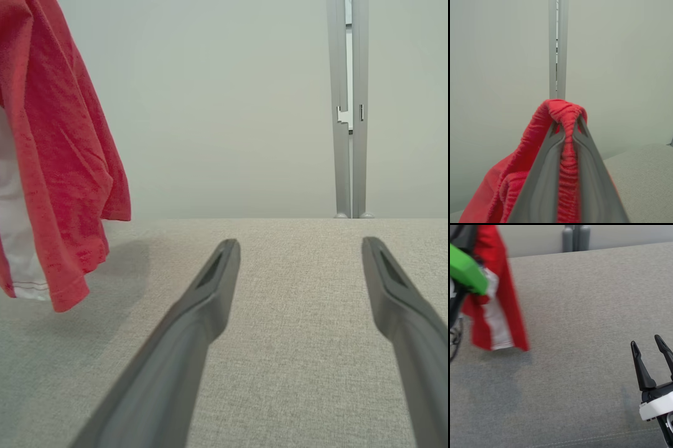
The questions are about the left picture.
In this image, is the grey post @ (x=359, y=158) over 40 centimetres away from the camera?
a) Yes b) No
a)
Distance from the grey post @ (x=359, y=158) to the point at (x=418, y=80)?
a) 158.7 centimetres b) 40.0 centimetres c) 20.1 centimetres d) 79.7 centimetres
c)
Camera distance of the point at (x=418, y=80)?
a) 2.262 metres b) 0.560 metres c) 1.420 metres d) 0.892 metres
b)
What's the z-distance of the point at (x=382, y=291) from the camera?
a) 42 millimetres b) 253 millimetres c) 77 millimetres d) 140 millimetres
c)
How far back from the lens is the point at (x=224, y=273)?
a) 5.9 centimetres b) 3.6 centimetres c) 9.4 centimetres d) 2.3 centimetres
c)
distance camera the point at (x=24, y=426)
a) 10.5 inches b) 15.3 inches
a)
